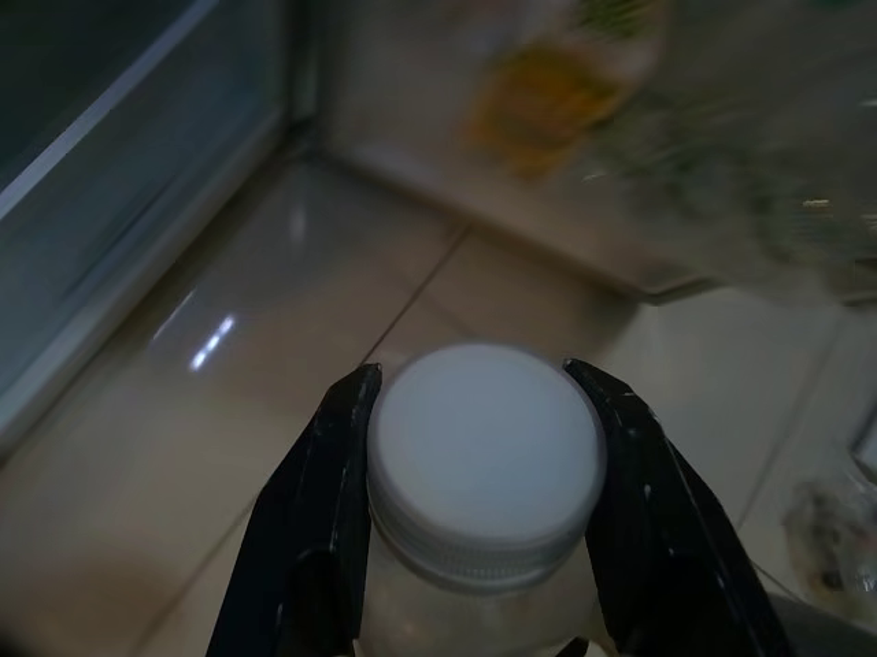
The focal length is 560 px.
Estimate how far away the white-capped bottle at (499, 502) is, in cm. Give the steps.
True size ≈ 3.1 cm
Endpoints: (370, 497), (592, 507)
Apparent size = √((592 - 370)² + (507 - 497)²) = 222 px
Distance from the camera = focal length · true size / apparent size = 560 · 3.1 / 222 = 7.8 cm
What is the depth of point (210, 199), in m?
0.60
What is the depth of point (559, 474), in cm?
7.7
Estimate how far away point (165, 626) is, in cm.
56.4
